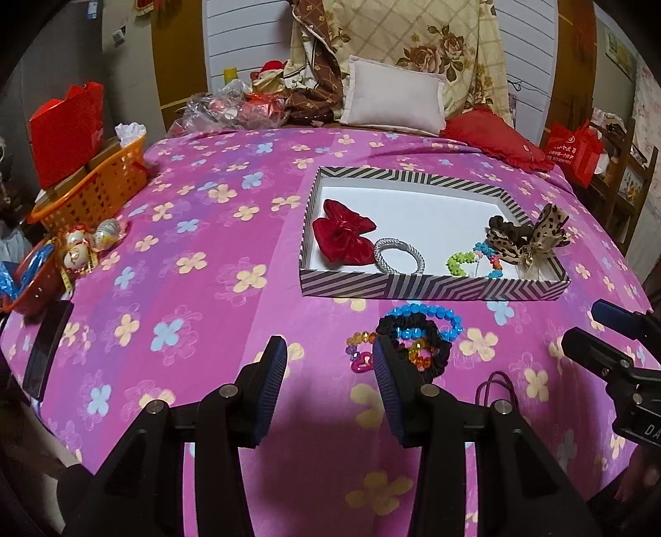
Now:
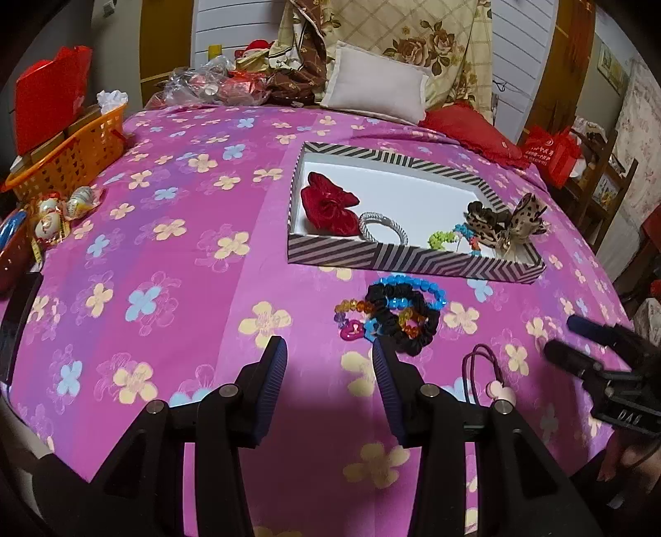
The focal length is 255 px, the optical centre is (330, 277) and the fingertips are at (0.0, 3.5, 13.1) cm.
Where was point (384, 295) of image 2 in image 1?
[395, 328]
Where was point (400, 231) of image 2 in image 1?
[417, 255]
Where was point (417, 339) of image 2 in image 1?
[428, 370]
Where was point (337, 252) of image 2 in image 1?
[350, 284]
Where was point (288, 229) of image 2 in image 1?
[300, 264]
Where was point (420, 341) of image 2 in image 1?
[431, 372]
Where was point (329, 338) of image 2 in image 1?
[340, 372]
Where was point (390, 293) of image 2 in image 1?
[402, 324]
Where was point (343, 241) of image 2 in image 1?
[355, 274]
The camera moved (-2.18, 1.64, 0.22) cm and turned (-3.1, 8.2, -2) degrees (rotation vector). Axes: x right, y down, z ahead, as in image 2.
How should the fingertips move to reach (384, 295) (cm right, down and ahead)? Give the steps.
In image 1: (395, 328)
Lens distortion: small
Without the rotation = (395, 328) rotated by (3.1, -8.2, 2) degrees = (355, 314)
Parallax in x = 355 - 384 = -29 px
Pixels from centre = 355 - 330 = 25 px
Depth = (focal length · move right - pixels from centre · move ahead) / parallax = (255 · (-2.18) - 25 · 0.22) / (-29) = (-555.9 - 5.5) / (-29) = -561.4 / (-29) = 19.4 cm
Right of the camera = (x - centre x) · depth / focal length = (384 - 330) · 19.4 / 255 = 4.1 cm
Down from the camera = (y - centre y) · depth / focal length = (295 - 277) · 19.4 / 255 = 1.4 cm
From the fingertips = (right, down, depth) - fingertips = (4.1, 1.4, 19.4) - (0.0, 3.5, 13.1) = (4.1, -2.1, 6.3) cm
Is that point where the fingertips would close? no
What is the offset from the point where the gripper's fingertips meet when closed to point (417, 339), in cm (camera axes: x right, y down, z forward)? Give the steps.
In image 1: (428, 370)
Lens distortion: too large to triangulate
Depth ≈ 18.9 cm
Right of the camera ≈ 6.9 cm
Down from the camera ≈ 4.9 cm
From the fingertips = (right, down, depth) - fingertips = (6.9, 4.9, 18.9) - (0.0, 3.5, 13.1) = (6.9, 1.4, 5.8) cm
Is that point where the fingertips would close? no
